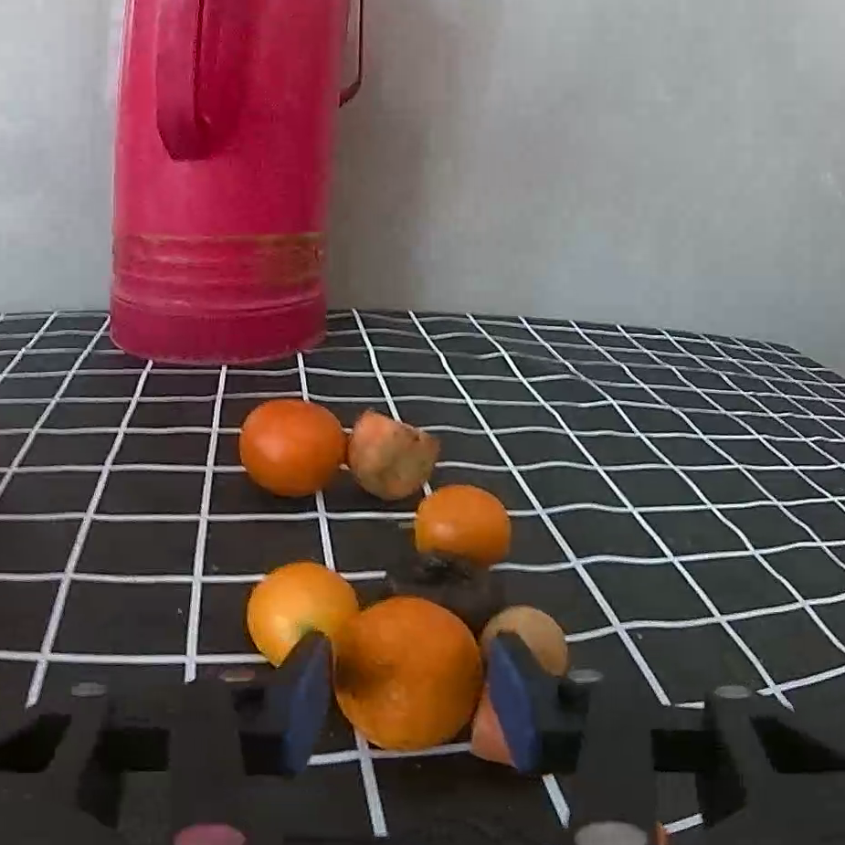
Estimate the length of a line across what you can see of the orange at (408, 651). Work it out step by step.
Actual size ~ 3.4 cm
Edge pixels: (408, 596), (408, 748)
Size in pixels = 748 - 596 = 152 px
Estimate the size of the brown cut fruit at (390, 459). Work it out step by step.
Actual size ~ 3.5 cm
Edge pixels: (349, 441), (428, 476)
Size in pixels = sqrt((428 - 349)**2 + (476 - 441)**2) = 86 px
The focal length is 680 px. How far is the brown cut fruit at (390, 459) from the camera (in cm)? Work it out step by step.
Depth = focal length * actual size / size in pixels = 680 * 3.5 / 86 = 27.7 cm
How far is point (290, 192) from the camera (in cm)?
37.0
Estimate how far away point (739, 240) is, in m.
0.58
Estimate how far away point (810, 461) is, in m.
0.37
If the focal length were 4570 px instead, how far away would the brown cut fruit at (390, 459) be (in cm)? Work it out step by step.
Depth = focal length * actual size / size in pixels = 4570 * 3.5 / 86 = 186.0 cm
